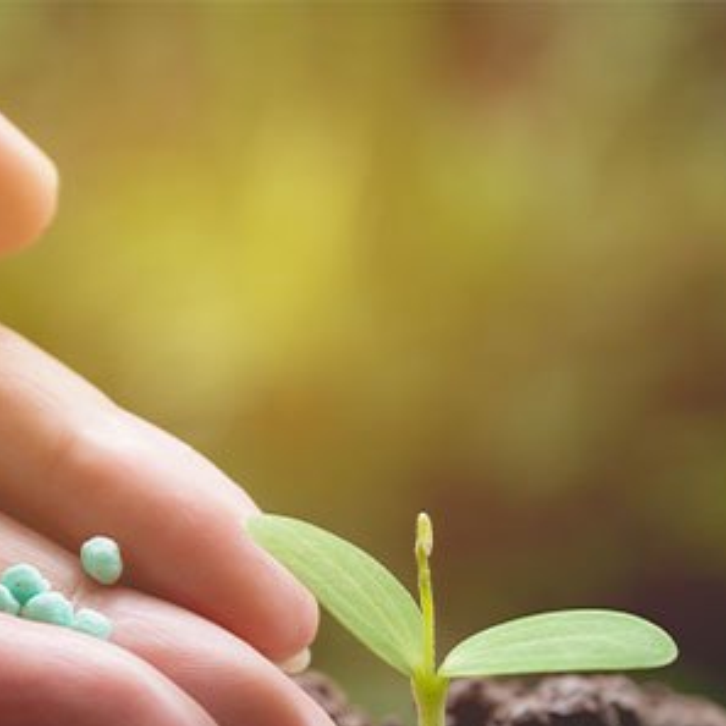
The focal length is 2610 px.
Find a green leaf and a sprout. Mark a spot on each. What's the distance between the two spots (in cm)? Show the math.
Green leaf: pixel (561, 646), depth ≈ 24.1 cm
Sprout: pixel (468, 661), depth ≈ 24.3 cm
Offset in the image plane ≈ 0.9 cm
Depth offset = 24.3 − 24.1 = 0.2 cm
Straight-line distance = √(offset in the image plane² + depth offset²) = √(0.9² + 0.2²) = 0.9 cm
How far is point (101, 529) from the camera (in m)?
0.28
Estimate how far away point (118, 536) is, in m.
0.28
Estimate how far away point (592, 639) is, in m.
0.24
